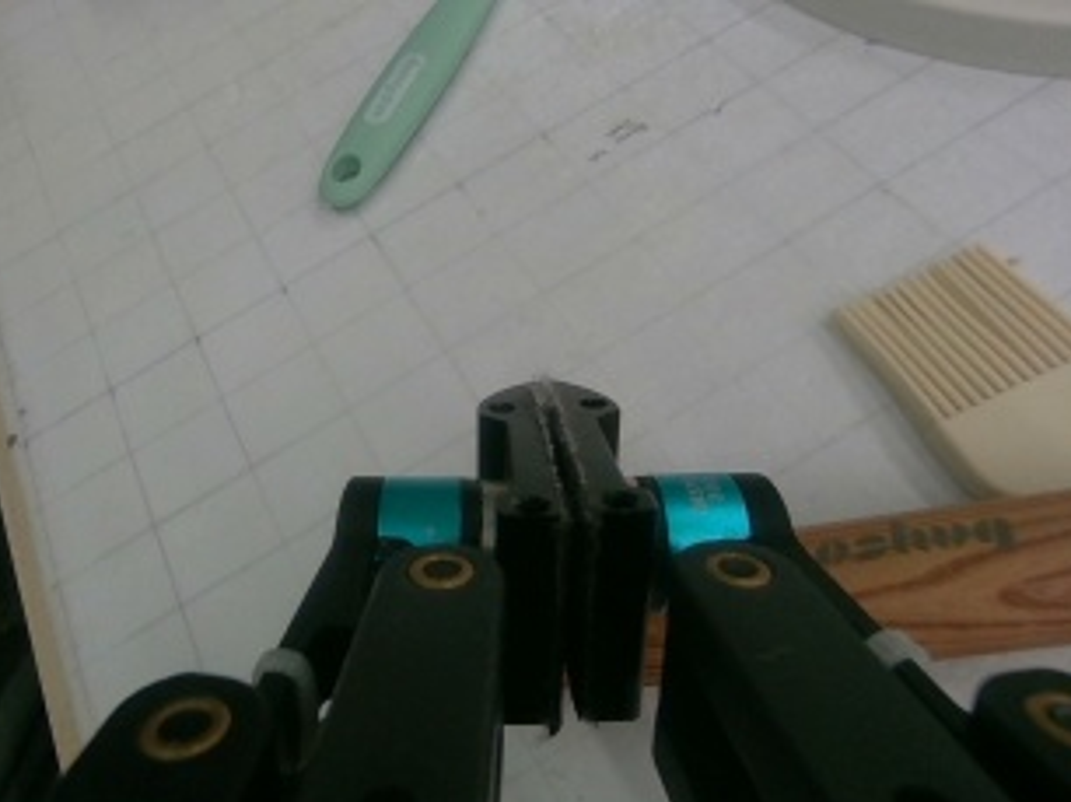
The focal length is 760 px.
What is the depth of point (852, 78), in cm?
17.0
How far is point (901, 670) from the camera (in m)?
0.062
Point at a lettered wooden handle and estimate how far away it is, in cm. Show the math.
Position in the image: (1065, 569)
Edges: (1000, 502), (1018, 645)
Size in the image = √((1018 − 1000)² + (645 − 502)²) = 144 px
Physical size ≈ 1.9 cm
Depth = focal length × physical size / size in the image = 760 × 1.9 / 144 = 10.0 cm
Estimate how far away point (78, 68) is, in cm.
24.0
